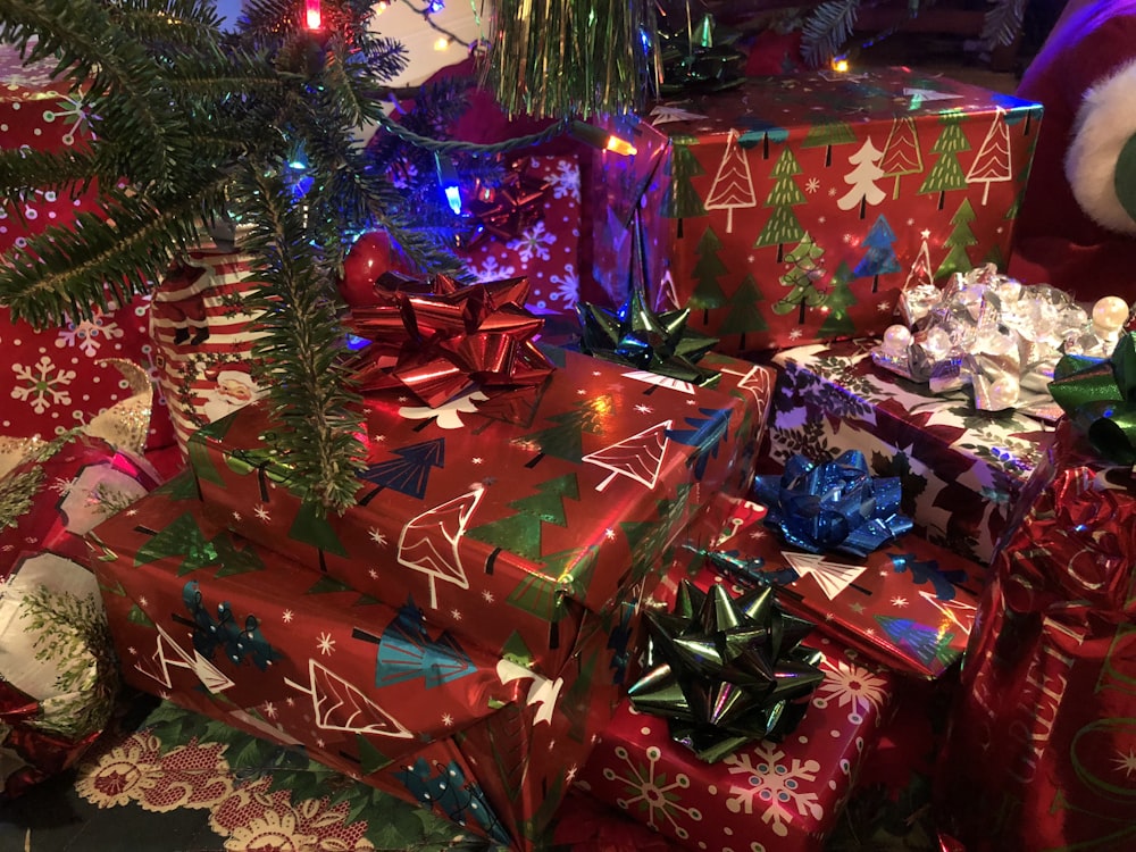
Prompt: the green metallic bow @ (x=727, y=670) how wide
Measure in centimeters.
Response: 10.6

Prompt: For the wrapped box with green trees @ (x=812, y=199) and the red ribbon @ (x=447, y=336), whose distance to the camera is larger?
Response: wrapped box with green trees

Prompt: Whats the length of the wrapped box with green trees @ (x=812, y=199)
Measure in centimeters.
Response: 31.2

Prompt: Depth reading at the green metallic bow @ (x=727, y=670) in centimeters?
Response: 60.4

Prompt: Give me the direct distance from the green metallic bow @ (x=727, y=670) to the red ribbon @ (x=447, y=336). Measure in centimeters.
Response: 24.0

